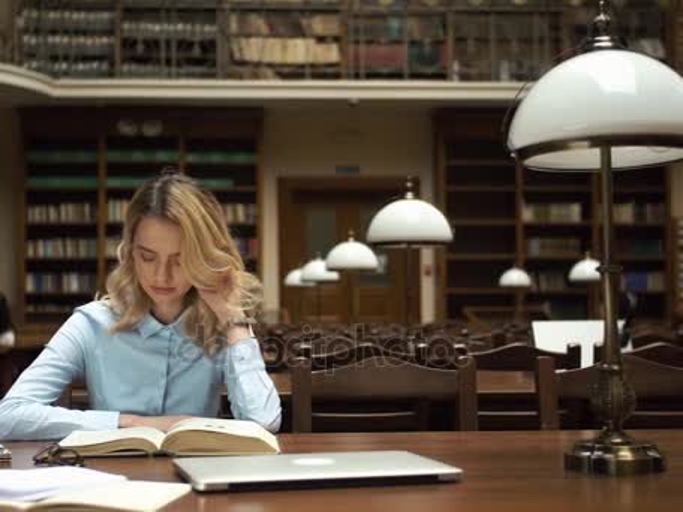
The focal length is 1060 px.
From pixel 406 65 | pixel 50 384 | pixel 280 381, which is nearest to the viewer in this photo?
pixel 50 384

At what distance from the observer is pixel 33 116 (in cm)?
1127

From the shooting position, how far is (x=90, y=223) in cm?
1143

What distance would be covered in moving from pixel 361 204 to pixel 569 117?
36.3 ft

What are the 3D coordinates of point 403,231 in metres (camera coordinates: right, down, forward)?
(0.28, -0.11, 4.79)

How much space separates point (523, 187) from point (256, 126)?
121 inches

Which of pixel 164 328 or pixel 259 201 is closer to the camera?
pixel 164 328

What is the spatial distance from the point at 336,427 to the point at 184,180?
34.9 inches

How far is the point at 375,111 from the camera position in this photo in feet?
39.5

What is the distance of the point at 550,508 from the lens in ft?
4.13

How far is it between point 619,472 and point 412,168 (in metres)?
10.9

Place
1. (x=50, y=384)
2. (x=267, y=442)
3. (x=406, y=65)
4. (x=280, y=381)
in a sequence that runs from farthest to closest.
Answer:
(x=406, y=65)
(x=280, y=381)
(x=50, y=384)
(x=267, y=442)

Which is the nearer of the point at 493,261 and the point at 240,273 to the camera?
the point at 240,273

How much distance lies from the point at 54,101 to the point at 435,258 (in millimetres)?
4468

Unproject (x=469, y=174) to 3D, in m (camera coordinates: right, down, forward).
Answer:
(1.49, -0.95, 12.30)

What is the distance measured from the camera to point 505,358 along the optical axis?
3639 millimetres

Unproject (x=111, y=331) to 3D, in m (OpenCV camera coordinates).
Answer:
(-0.48, 0.16, 2.21)

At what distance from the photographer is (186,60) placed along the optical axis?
454 inches

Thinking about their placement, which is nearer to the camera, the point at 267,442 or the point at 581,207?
the point at 267,442

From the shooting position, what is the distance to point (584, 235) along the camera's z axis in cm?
1217

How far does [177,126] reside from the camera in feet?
37.8

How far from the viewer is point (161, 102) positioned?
11172 millimetres

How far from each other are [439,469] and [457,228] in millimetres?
10809
